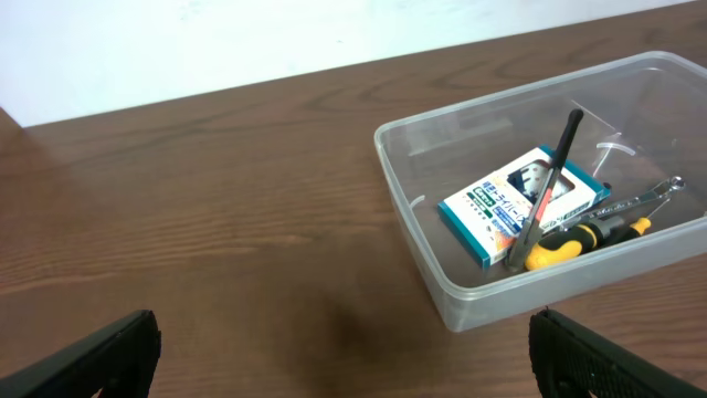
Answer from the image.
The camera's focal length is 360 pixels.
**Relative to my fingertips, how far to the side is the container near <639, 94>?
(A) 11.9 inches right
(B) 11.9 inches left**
(A) 11.9 inches right

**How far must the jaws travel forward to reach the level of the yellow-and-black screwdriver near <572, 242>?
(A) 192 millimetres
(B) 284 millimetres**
(A) 192 millimetres

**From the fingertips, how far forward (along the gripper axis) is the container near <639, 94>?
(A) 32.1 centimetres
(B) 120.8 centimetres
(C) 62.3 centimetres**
(A) 32.1 centimetres

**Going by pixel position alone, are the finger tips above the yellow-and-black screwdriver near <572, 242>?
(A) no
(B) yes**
(A) no

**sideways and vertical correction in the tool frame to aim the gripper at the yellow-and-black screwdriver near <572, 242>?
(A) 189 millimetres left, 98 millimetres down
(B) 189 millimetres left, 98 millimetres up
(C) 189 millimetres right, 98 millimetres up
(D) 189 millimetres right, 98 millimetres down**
(D) 189 millimetres right, 98 millimetres down

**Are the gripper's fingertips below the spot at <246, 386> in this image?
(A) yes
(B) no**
(B) no

